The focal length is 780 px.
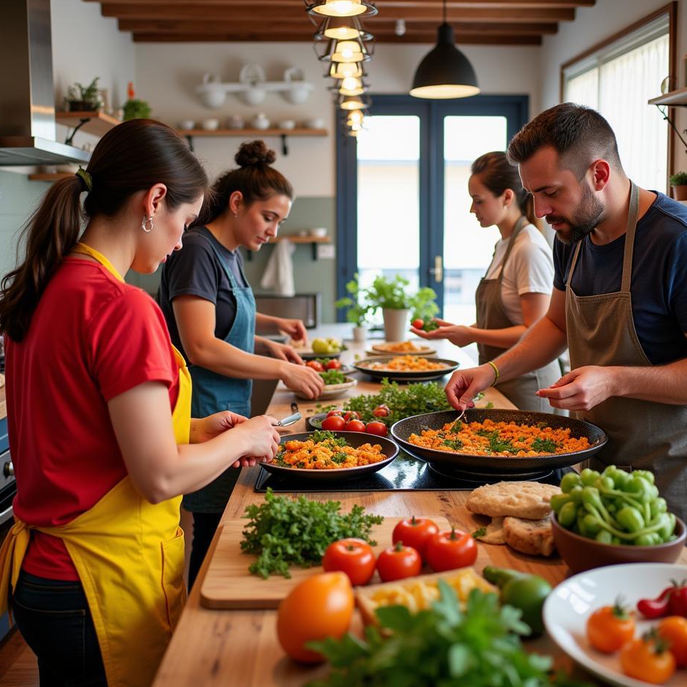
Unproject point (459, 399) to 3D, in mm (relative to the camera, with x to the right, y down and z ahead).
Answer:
(332, 161, 2245)

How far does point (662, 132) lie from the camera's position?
15.7 ft

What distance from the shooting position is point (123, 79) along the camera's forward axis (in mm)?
6432

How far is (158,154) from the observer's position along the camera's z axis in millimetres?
1475

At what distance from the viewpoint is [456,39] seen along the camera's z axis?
6838 mm

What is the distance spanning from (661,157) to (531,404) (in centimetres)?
247

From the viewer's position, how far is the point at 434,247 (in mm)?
7209

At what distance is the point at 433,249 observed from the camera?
23.7 feet

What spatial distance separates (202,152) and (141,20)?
3.82 feet

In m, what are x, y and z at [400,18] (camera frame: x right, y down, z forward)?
(0.44, -2.52, 6.03)

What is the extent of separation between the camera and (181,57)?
6.80 meters

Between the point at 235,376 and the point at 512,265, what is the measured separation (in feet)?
4.17

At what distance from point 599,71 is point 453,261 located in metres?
2.15

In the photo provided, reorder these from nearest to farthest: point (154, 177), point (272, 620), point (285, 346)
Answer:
point (272, 620)
point (154, 177)
point (285, 346)

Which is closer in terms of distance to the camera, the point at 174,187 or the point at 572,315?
the point at 174,187

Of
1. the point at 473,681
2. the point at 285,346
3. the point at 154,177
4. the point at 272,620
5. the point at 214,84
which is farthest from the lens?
the point at 214,84

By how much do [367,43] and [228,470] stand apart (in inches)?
191

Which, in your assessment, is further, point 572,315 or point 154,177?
point 572,315

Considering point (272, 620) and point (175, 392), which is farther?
point (175, 392)

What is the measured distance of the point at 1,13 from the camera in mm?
3552

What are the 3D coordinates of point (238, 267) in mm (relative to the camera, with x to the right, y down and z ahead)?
(-376, -271, 2778)

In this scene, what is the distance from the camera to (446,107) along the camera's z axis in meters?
7.10

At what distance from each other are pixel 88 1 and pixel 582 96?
3.77m
